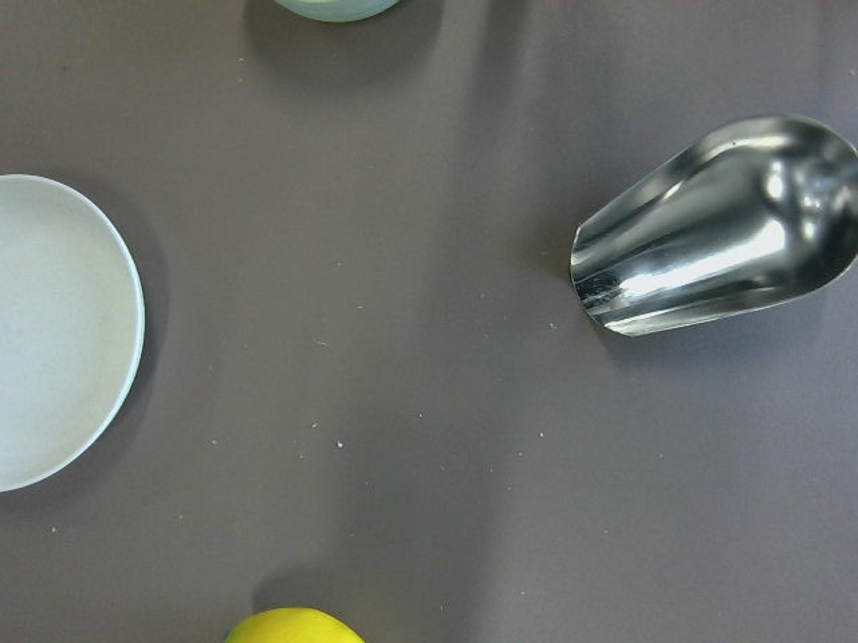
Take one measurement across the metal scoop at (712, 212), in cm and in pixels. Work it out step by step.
Physical span ≈ 9.1 cm
Edge pixels: (696, 143), (737, 314)
Span in the image = √((737 − 696)² + (314 − 143)²) = 176 px
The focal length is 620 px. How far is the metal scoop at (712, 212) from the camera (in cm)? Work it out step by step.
Depth = focal length × physical span / span in the image = 620 × 9.1 / 176 = 32.1 cm
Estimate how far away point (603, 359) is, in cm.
34.9
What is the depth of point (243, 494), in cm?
37.1
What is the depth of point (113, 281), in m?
0.402
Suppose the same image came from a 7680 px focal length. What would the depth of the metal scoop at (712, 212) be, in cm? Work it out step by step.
Depth = focal length × physical span / span in the image = 7680 × 9.1 / 176 = 397.1 cm
